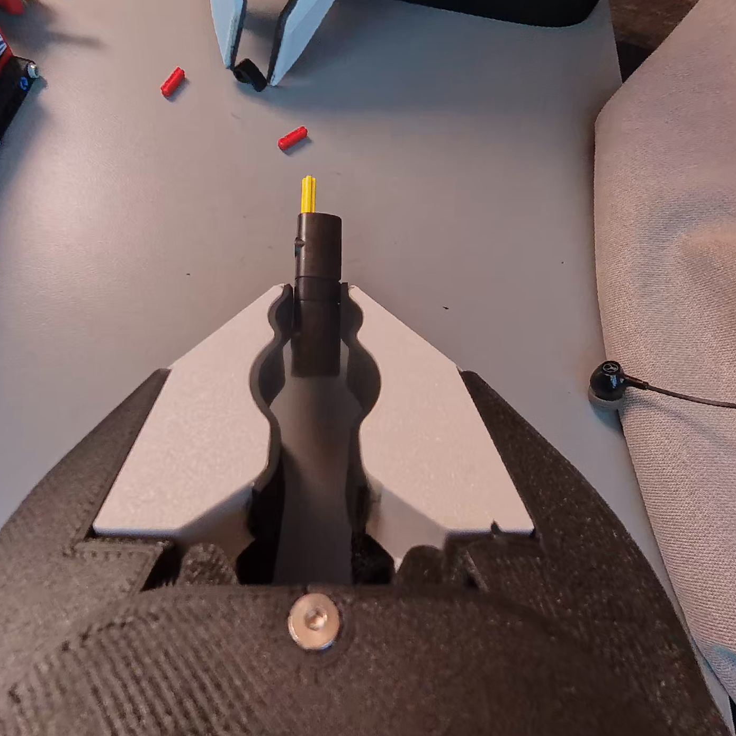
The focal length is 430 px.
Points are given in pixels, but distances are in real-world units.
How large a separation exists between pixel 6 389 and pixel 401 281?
149 mm

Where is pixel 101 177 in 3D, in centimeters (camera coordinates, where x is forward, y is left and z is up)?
(15.4, 10.9, 7.8)

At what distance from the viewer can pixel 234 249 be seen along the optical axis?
0.163 metres

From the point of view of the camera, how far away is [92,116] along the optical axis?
159mm

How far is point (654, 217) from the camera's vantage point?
0.189 m

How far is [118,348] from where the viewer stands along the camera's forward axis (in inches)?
5.56

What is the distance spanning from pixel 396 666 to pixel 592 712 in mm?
20

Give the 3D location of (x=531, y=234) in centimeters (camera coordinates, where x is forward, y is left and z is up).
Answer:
(20.8, -7.5, 6.6)

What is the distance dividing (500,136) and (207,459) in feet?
0.728

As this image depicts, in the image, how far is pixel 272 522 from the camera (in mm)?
139

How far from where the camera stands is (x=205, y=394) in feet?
0.282

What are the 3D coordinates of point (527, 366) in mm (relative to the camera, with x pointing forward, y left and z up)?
(187, -64, 3)

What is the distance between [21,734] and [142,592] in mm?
17

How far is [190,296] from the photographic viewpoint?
15.3cm

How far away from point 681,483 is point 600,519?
12.4 cm

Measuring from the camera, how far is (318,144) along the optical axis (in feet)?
0.616

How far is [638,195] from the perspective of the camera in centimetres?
19.5
